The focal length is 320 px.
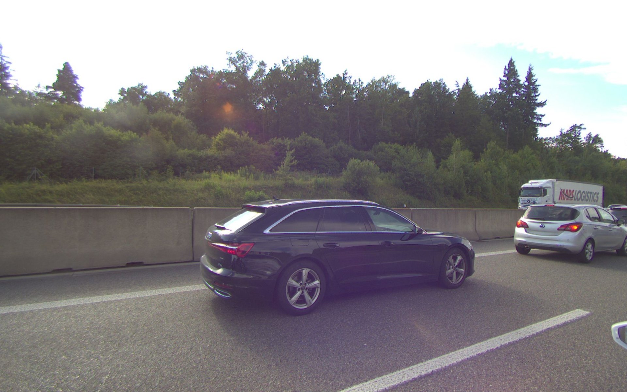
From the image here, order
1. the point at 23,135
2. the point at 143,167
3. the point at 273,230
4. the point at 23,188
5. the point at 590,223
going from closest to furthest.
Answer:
the point at 273,230 < the point at 590,223 < the point at 23,188 < the point at 23,135 < the point at 143,167

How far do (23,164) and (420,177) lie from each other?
134 feet

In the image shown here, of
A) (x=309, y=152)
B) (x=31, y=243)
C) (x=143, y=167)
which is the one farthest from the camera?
(x=309, y=152)

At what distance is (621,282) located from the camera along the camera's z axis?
6.02 m

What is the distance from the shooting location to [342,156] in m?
47.7

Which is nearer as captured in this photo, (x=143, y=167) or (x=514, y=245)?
(x=514, y=245)

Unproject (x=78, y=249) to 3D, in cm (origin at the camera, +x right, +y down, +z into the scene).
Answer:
(-465, 95, 629)

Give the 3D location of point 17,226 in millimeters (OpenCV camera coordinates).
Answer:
(-5427, 486, 5839)

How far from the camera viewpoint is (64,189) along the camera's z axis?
2346 cm

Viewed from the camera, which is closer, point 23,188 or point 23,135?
point 23,188

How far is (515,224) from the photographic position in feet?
30.3

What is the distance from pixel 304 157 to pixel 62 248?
38739 millimetres

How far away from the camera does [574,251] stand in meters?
8.05

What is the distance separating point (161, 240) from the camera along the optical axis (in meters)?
7.04

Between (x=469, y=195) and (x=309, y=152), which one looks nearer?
(x=309, y=152)

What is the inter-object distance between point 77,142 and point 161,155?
744 cm

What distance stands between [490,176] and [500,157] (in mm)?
15975

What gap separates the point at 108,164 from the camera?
3132 centimetres

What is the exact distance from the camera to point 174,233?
23.6ft

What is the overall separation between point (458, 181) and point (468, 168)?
3.94 metres

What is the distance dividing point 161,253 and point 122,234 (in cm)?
84

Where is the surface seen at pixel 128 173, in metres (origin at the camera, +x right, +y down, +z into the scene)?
(-18.90, -2.38, 32.40)

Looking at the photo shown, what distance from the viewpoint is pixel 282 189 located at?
1313 inches
